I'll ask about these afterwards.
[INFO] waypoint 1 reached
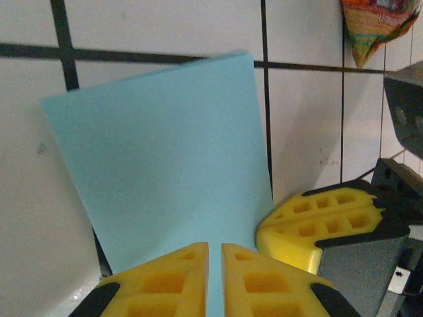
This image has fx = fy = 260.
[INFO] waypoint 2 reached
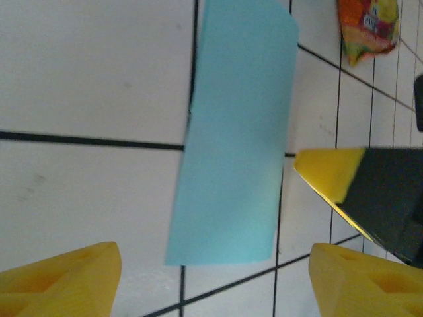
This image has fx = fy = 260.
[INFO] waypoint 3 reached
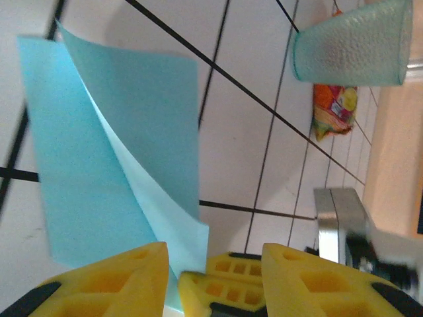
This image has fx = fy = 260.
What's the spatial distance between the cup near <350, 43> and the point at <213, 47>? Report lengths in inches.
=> 5.2 in.
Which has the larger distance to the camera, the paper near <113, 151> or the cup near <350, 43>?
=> The cup.
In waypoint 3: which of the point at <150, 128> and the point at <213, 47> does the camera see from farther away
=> The point at <213, 47>.
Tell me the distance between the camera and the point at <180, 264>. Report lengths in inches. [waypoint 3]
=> 6.9 in.
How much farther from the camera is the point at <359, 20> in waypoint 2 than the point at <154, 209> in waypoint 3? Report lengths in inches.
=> 4.3 in.
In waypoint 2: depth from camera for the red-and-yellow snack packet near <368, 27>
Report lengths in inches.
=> 10.9 in.
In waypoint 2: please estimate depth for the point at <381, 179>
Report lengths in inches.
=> 5.4 in.
